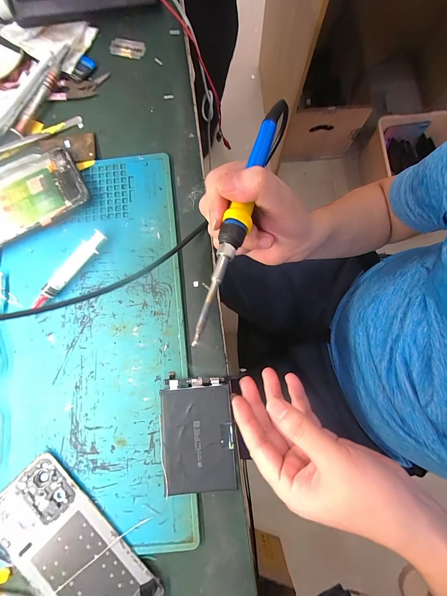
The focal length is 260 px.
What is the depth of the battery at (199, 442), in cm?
23.6
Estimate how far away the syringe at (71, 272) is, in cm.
25.9
